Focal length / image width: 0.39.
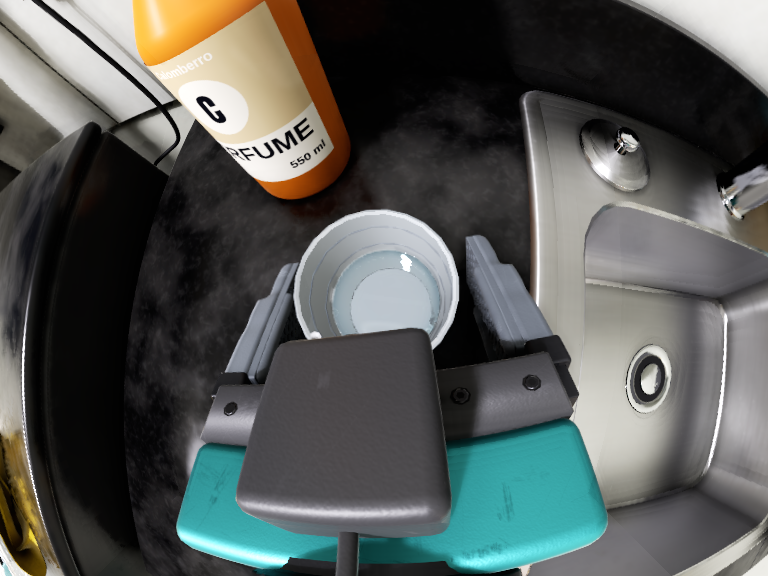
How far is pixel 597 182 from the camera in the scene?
16.9 centimetres

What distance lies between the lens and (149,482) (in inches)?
6.71

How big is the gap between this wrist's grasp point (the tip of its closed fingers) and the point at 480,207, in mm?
76

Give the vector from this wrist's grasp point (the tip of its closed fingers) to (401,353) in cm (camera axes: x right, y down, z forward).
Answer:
(0.3, 2.0, -10.7)

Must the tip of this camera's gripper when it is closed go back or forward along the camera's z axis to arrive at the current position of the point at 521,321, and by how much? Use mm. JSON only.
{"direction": "back", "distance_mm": 66}

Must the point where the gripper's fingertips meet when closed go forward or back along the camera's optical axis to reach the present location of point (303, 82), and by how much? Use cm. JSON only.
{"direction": "back", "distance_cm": 4.4}

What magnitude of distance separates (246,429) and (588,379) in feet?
1.184

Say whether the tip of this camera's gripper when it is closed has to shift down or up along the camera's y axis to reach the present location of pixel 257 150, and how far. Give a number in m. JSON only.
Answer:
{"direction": "up", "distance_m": 0.062}

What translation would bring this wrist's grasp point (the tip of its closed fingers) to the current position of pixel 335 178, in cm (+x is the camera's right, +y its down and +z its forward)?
(-3.3, -6.4, 3.2)

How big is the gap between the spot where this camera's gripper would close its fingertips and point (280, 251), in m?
0.078

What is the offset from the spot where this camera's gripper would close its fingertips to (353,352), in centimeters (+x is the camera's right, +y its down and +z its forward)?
(-0.6, 2.0, -10.5)

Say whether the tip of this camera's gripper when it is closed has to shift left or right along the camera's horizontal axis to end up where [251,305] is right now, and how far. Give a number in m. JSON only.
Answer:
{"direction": "left", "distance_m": 0.088}

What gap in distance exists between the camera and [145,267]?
0.209 m

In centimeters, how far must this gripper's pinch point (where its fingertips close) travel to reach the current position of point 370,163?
8.6

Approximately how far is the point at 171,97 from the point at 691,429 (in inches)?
32.67

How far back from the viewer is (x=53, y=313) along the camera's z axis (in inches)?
5.17

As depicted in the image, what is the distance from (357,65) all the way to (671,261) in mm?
363

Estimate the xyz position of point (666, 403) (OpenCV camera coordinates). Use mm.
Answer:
(381, 156, 260)

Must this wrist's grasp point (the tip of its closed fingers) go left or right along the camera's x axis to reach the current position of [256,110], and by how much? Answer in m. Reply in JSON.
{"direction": "left", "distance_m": 0.057}

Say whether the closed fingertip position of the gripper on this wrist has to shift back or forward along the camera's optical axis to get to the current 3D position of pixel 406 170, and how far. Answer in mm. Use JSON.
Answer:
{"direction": "forward", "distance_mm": 33}
